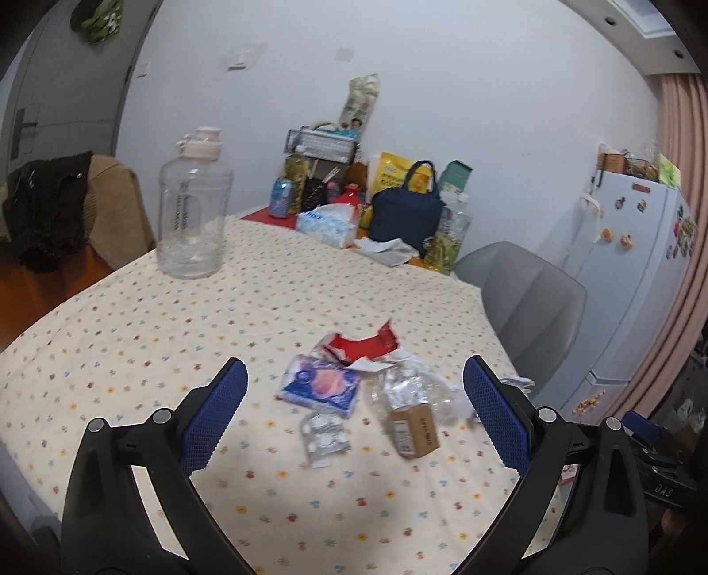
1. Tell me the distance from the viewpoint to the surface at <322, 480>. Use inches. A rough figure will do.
about 7 inches
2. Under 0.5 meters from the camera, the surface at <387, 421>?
yes
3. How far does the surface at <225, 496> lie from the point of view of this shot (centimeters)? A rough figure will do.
about 14 centimeters
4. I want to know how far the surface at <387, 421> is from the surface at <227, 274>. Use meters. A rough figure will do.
about 0.33 meters
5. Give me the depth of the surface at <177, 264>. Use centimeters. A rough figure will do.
about 35 centimeters
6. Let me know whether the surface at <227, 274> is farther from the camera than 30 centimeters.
yes
